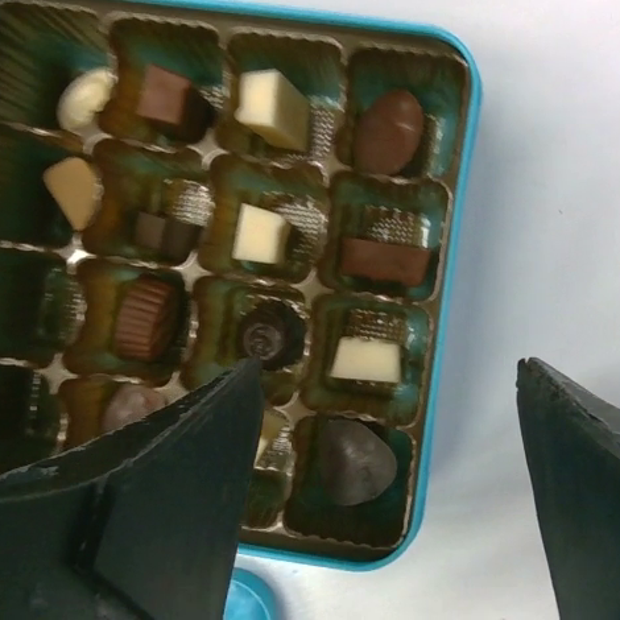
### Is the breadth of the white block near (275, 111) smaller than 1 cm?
No.

